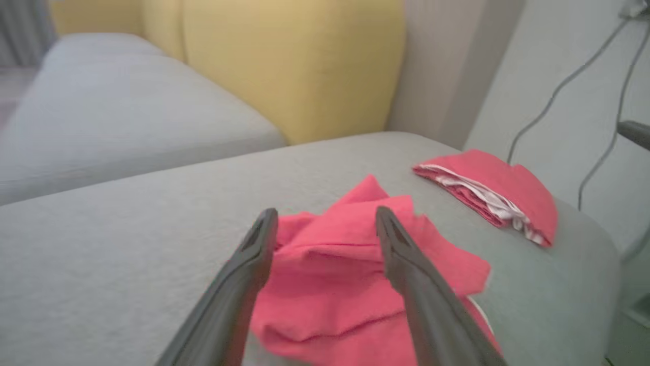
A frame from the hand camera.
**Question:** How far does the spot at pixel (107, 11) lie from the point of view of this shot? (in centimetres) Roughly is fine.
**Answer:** Roughly 183cm

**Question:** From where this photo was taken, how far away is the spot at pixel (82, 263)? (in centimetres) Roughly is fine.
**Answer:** Roughly 20cm

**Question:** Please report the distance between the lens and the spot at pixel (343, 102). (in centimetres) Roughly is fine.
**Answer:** Roughly 62cm

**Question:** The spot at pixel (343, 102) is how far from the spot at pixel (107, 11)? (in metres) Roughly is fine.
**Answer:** Roughly 2.46m

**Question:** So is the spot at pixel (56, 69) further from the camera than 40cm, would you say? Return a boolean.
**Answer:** True

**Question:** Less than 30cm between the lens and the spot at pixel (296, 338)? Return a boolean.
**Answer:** True

